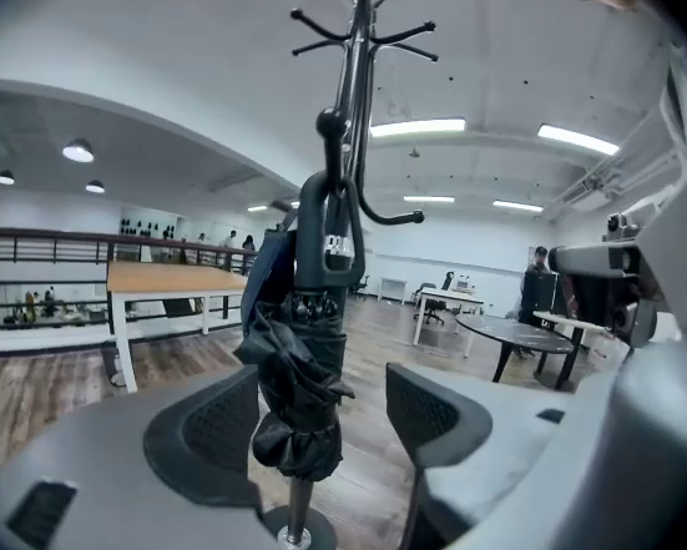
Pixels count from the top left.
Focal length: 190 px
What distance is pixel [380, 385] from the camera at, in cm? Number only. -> 154.6
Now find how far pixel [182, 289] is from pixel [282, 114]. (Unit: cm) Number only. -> 275.6
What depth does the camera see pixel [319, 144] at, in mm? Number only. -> 3008
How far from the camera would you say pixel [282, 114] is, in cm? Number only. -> 213.4
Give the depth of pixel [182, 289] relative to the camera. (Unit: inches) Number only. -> 31.7
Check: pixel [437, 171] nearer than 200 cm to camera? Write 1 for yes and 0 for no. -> 0
